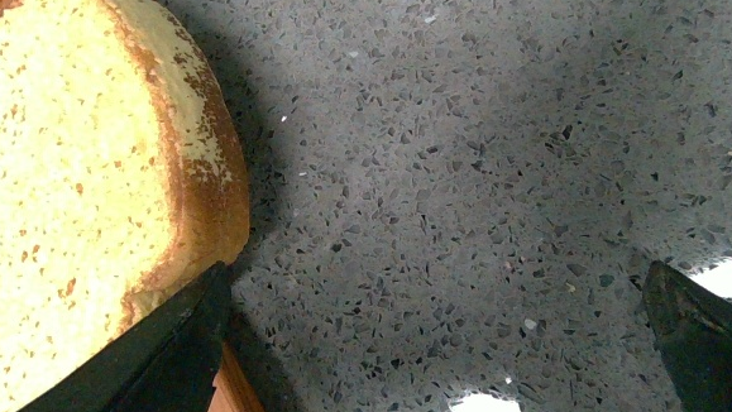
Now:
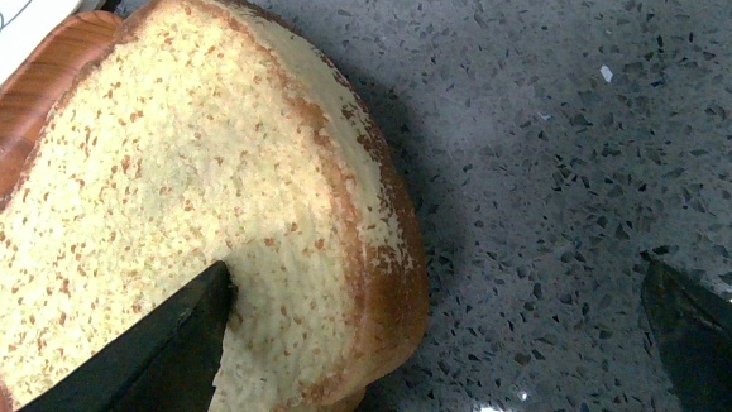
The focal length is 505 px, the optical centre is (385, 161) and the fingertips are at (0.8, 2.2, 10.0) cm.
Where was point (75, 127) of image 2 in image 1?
out of view
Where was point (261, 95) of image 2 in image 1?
[110, 45]
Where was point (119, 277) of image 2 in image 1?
[9, 207]
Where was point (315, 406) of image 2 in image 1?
[154, 291]
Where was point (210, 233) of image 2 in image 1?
[76, 162]
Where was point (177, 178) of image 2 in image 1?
[51, 119]
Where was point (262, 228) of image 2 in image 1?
[112, 153]
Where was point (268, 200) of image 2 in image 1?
[116, 130]
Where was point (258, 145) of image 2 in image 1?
[109, 87]
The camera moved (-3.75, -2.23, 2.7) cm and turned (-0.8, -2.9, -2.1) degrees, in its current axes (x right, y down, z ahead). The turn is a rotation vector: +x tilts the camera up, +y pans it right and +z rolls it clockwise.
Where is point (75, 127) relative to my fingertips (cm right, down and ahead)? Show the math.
Match in image 1: out of view, so can't triangulate
Estimated depth ~ 12.7 cm
Right of the camera = (x - centre x) * depth / focal length = (75 - 385) * 12.7 / 505 = -7.8 cm
Down from the camera = (y - centre y) * depth / focal length = (127 - 161) * 12.7 / 505 = -0.9 cm
Offset = (right, down, depth) - fingertips = (-7.8, -0.9, 12.7) - (0.8, 2.2, 10.0) = (-8.6, -3.1, 2.7) cm
Between the fingers? no
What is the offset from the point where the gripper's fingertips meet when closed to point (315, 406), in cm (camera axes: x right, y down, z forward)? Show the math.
Match in image 1: (154, 291)
Lens distortion: small
Corrected for the turn = (154, 291) rotated by (0.8, 2.9, 2.1) degrees = (181, 273)
Parallax in x = 181 - 315 = -134 px
Pixels from centre = 181 - 385 = -204 px
Depth = (focal length * move right - pixels from centre * move ahead) / parallax = (505 * (-3.75) - (-204) * 2.7) / (-134) = (-1893.75 - (-550.8)) / (-134) = -1342.95 / (-134) = 10.0 cm
Right of the camera = (x - centre x) * depth / focal length = (315 - 385) * 10.0 / 505 = -1.4 cm
Down from the camera = (y - centre y) * depth / focal length = (406 - 161) * 10.0 / 505 = 4.9 cm
Offset = (right, down, depth) - fingertips = (-1.4, 4.9, 10.0) - (0.8, 2.2, 10.0) = (-2.2, 2.7, 0.0) cm
Between the fingers? no
